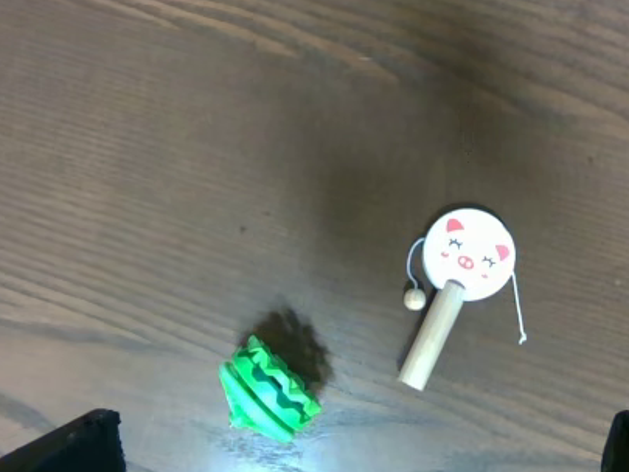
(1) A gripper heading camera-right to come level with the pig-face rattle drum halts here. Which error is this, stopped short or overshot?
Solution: stopped short
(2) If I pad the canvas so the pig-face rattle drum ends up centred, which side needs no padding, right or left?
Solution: left
